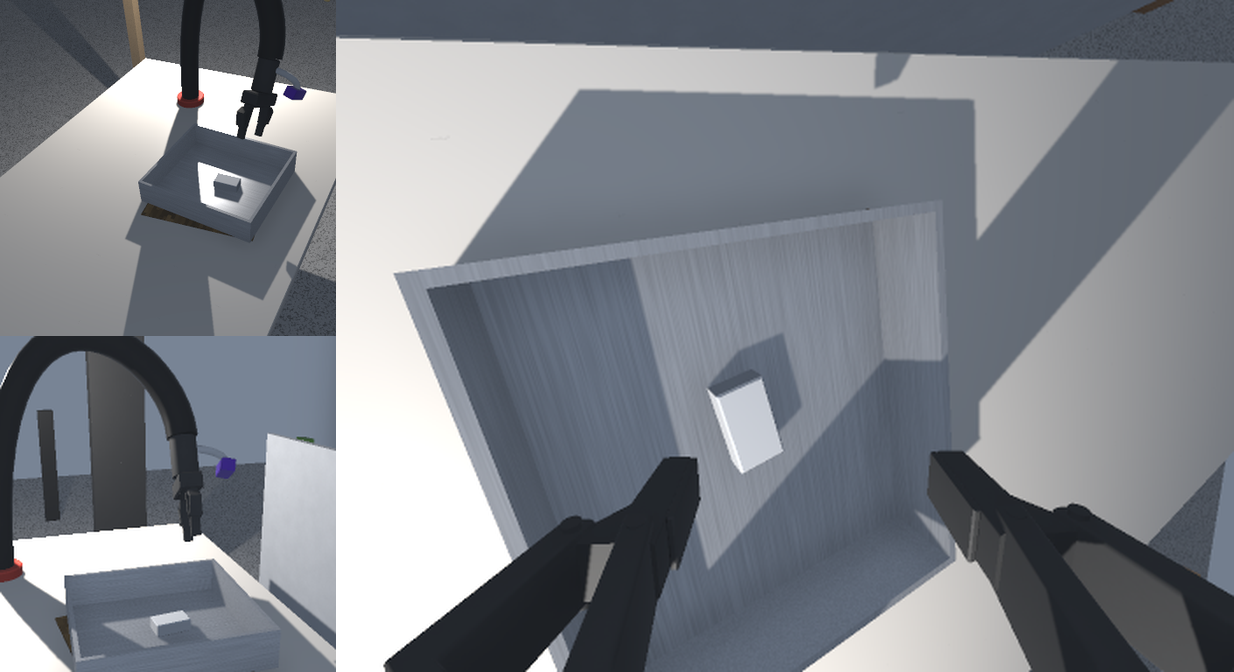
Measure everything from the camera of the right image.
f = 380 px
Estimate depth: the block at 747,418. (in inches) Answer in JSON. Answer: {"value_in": 10.2}
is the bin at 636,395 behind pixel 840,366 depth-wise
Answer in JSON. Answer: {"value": false}
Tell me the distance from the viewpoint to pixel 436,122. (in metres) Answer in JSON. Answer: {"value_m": 0.182}
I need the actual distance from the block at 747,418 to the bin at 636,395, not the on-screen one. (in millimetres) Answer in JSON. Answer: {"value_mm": 74}
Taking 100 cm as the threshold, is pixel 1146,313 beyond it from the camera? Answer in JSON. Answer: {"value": false}
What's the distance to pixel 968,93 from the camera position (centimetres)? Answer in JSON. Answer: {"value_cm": 33.8}
